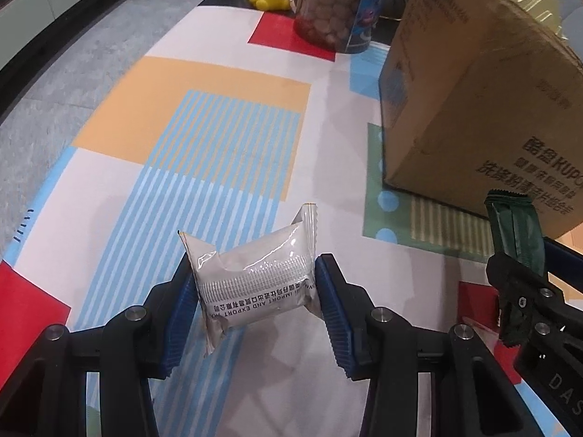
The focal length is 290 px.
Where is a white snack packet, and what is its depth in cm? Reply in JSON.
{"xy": [260, 279], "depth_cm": 9.5}
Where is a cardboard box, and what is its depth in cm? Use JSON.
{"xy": [489, 101], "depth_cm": 11.1}
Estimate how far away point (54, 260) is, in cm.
15.6
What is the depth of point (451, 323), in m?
0.15
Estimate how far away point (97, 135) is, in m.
0.21
